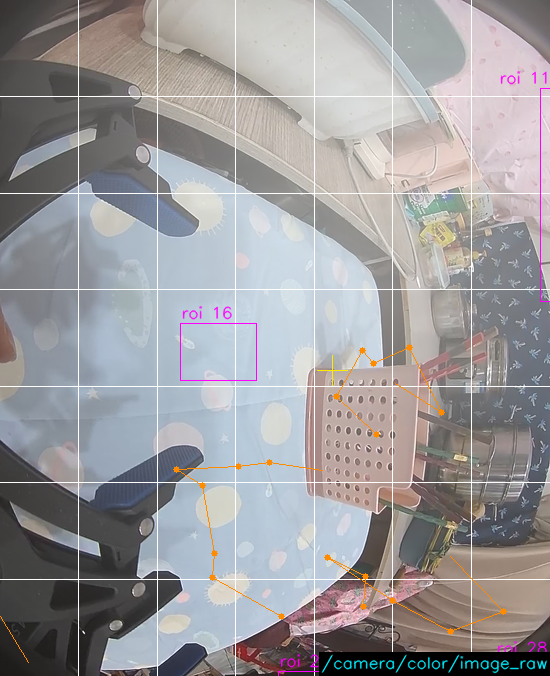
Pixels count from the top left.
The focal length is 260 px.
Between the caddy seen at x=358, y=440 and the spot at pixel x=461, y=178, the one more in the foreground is the caddy seen at x=358, y=440.
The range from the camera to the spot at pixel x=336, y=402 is 30.3cm.
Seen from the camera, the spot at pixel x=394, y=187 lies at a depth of 53.5cm.
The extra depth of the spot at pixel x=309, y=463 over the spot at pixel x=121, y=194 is 24.7cm.
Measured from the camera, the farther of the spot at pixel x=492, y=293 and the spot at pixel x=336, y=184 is the spot at pixel x=492, y=293.
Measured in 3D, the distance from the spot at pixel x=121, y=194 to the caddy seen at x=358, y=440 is 30.1cm.
